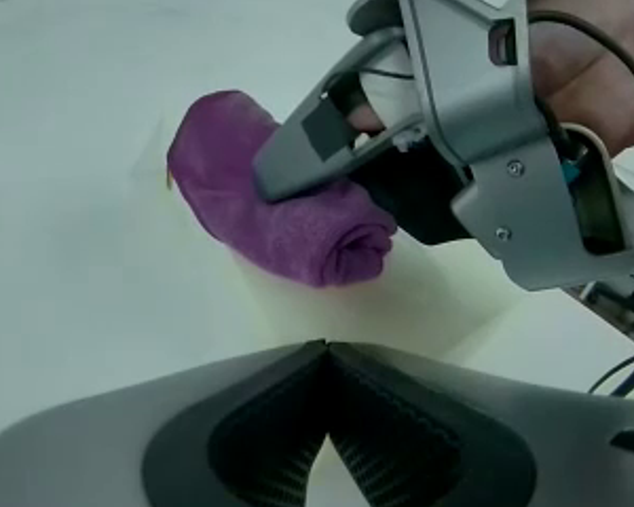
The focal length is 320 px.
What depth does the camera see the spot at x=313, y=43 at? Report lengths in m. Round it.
0.33 metres
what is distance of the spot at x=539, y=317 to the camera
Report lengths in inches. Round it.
10 inches
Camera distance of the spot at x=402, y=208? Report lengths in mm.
147 millimetres
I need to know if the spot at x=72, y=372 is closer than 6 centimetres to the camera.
no
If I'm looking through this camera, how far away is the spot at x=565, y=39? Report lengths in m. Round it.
0.08 metres
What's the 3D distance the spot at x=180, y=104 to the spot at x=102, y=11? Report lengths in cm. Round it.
12 centimetres
